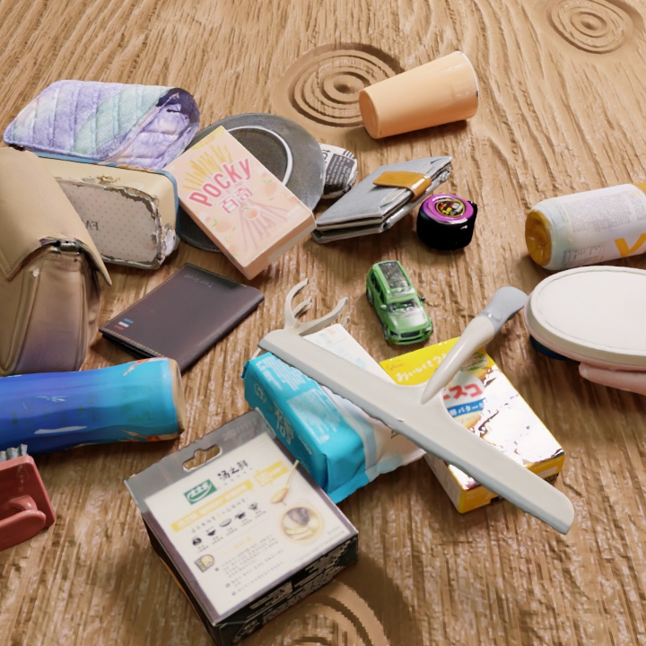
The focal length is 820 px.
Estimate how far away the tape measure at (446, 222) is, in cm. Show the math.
Edge pixels: (416, 222), (475, 222)
True size ≈ 5.8 cm
Apparent size = 475 − 416 = 59 px
Depth = focal length × true size / apparent size = 820 × 5.8 / 59 = 80.6 cm
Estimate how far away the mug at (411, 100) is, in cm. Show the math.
Edge pixels: (363, 124), (477, 79)
True size ≈ 14.3 cm
Apparent size = √((477 − 363)² + (124 − 79)²) = 123 px
Depth = focal length × true size / apparent size = 820 × 14.3 / 123 = 95.3 cm
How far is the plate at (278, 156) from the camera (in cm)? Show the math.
Edge pixels: (179, 204), (317, 204)
True size ≈ 14.2 cm
Apparent size = 317 − 179 = 138 px
Depth = focal length × true size / apparent size = 820 × 14.2 / 138 = 84.4 cm
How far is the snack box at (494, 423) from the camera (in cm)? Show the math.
Edge pixels: (426, 346), (498, 499)
True size ≈ 13.1 cm
Apparent size = √((498 − 426)² + (499 − 346)²) = 169 px
Depth = focal length × true size / apparent size = 820 × 13.1 / 169 = 63.6 cm
